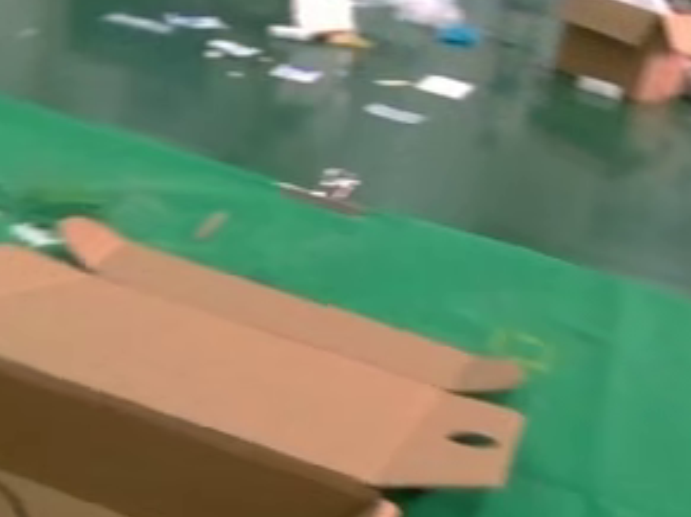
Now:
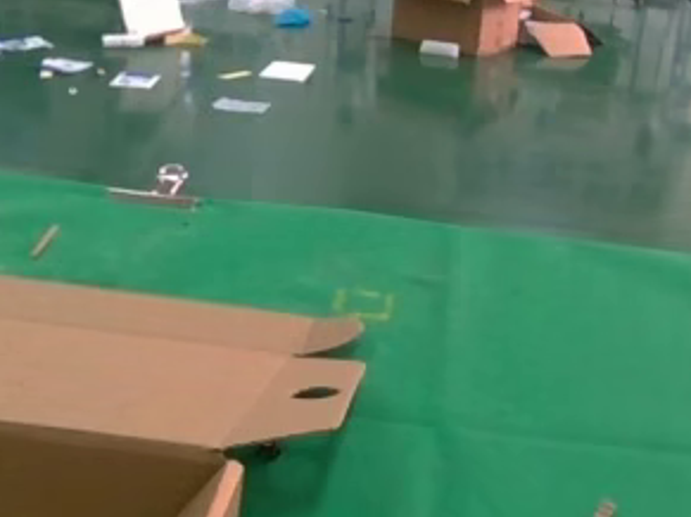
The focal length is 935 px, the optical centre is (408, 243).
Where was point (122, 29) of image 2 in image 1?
[291, 22]
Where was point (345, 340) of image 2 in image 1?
[502, 385]
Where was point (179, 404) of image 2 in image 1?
[334, 425]
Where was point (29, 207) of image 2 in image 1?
[199, 189]
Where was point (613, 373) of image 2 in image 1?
out of view
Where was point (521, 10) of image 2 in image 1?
[688, 61]
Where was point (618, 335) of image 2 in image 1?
out of view
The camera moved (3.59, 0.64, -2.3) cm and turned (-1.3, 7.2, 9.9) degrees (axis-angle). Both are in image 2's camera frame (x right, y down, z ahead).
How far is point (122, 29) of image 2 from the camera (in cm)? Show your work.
Match in image 1: (291, 22)
Lens distortion: small
Corrected for the turn = (291, 22) rotated by (1.3, -7.2, -9.9) degrees = (129, 28)
Shift in x = 129 - 122 = 7 px, too small to triangulate
Depth by eye ≈ 408.4 cm
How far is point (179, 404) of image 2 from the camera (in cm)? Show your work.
Match in image 1: (334, 425)
Lens distortion: small
Corrected for the turn = (334, 425) rotated by (1.3, -7.2, -9.9) degrees = (246, 426)
Shift in x = 246 - 179 = 67 px
Pixels from centre = 246 - 408 = -162 px
Depth = (focal length × move right - pixels from centre × move ahead) / shift = (935 × 3.59 - (-162) × (-2.3)) / 67 = (3356.65 - 372.6) / 67 = 2984.05 / 67 = 44.5 cm
